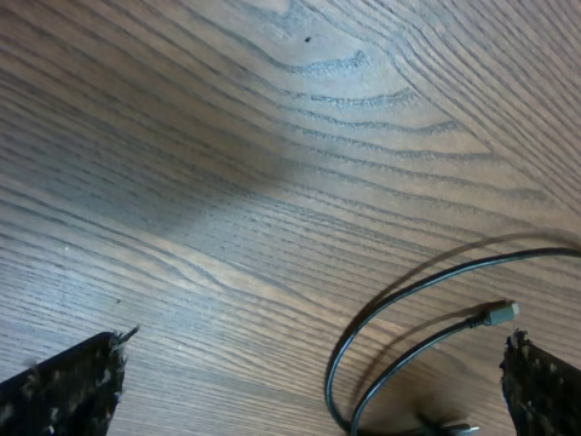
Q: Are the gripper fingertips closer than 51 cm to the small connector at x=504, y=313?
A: yes
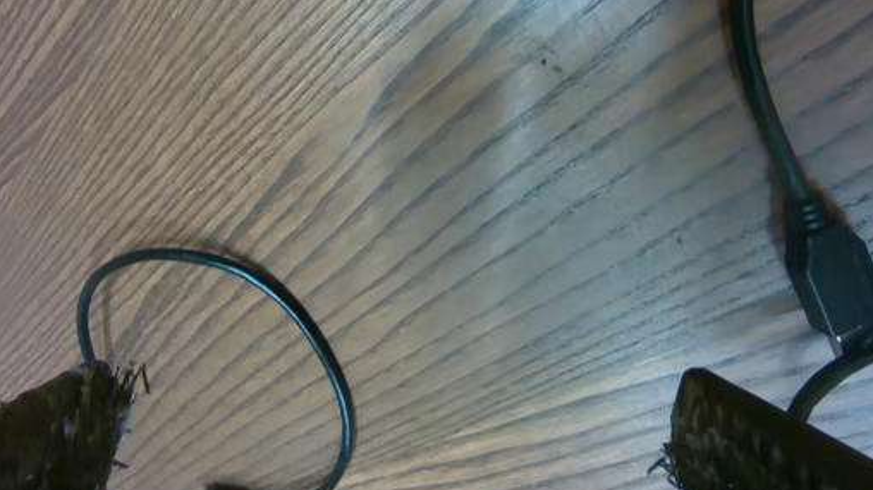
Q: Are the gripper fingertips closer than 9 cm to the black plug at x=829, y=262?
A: no
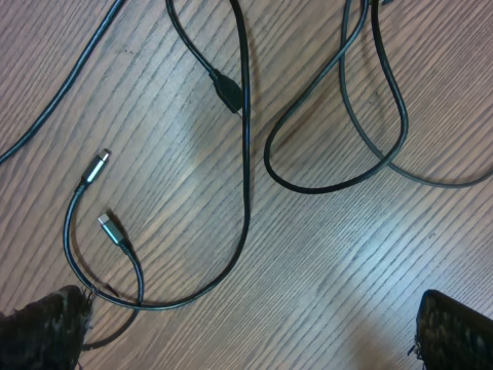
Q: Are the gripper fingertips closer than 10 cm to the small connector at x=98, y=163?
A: no
